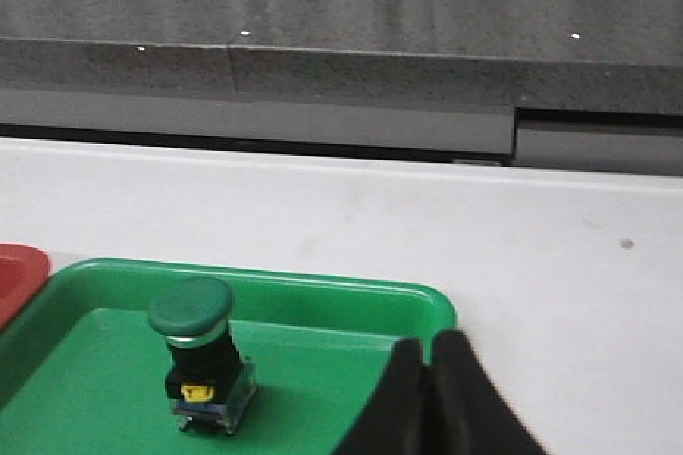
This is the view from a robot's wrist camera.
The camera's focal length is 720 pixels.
Tell me how wide the green button is.
about 36 millimetres
Give me the depth of the green button.
about 335 millimetres
